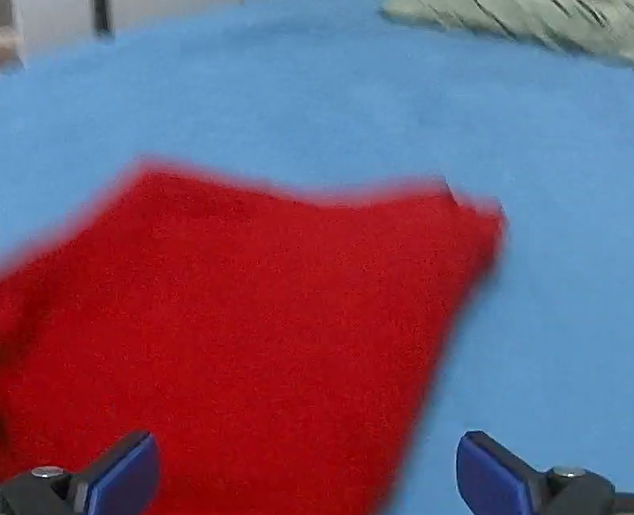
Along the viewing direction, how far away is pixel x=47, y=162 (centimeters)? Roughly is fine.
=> 50 centimeters
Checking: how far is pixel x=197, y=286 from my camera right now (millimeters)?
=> 315 millimeters
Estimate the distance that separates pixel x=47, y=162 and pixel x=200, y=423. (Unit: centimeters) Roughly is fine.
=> 38 centimeters
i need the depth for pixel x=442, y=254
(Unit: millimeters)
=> 342 millimeters
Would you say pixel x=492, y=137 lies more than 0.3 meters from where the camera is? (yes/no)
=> Yes
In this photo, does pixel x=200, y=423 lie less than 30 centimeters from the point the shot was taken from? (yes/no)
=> Yes
